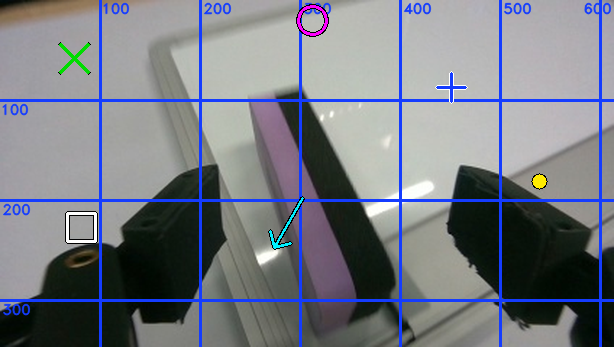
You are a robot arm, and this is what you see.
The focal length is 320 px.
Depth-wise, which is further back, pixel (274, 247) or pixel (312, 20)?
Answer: Pixel (312, 20)
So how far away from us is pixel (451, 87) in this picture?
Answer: 240 millimeters
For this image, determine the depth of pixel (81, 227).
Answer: 180 millimeters
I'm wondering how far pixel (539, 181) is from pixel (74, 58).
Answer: 375 millimeters
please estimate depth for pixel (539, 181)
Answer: 186 millimeters
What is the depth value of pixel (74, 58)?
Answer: 279 millimeters
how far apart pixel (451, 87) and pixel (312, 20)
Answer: 145 millimeters
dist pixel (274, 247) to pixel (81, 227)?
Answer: 114 millimeters
